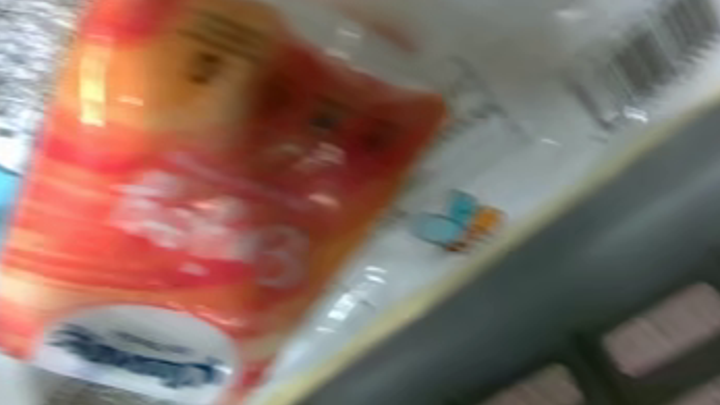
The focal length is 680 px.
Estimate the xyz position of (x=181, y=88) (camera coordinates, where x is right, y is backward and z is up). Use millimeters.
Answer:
(-24, -91, 15)

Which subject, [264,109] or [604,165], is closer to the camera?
[264,109]

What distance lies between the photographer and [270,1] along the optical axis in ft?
0.302

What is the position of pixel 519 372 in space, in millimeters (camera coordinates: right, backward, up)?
(39, -168, -42)

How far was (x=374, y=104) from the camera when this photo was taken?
3.87 inches

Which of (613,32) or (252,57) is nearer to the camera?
(252,57)

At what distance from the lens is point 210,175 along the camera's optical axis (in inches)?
3.84

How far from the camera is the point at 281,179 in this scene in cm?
10.1

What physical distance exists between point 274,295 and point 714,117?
105mm

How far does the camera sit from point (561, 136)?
0.127 m

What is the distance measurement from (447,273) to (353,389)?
0.052 meters

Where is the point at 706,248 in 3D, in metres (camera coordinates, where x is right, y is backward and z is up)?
(0.078, -0.157, -0.010)

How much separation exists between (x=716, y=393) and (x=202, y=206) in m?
0.109

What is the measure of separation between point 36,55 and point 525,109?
0.272ft

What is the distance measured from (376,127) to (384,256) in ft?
0.152

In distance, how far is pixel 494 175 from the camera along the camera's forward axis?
13.2 cm

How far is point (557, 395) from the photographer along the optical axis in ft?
0.519

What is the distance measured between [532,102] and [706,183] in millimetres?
60

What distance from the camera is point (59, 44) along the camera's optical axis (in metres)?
0.103

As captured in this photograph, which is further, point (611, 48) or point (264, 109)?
point (611, 48)

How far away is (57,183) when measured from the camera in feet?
0.312
